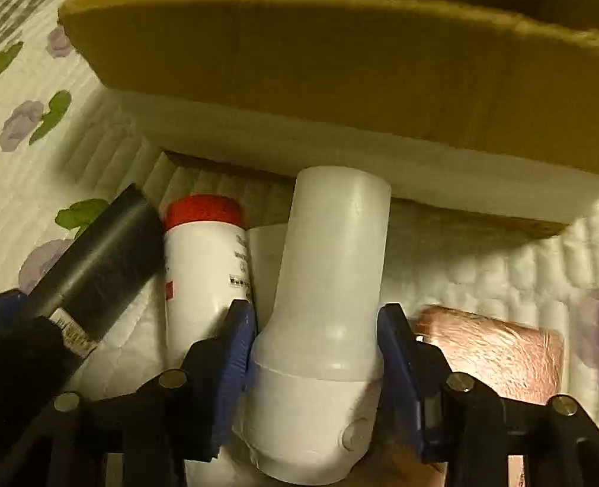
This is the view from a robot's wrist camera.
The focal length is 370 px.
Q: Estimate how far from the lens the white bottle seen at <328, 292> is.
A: 10.6 cm.
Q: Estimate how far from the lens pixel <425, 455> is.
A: 6.7 cm.
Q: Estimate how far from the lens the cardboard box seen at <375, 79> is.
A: 8.3 cm.
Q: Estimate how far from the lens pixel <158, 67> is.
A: 10.4 cm.
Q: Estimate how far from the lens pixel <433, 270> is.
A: 15.0 cm.
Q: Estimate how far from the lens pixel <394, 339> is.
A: 9.8 cm.
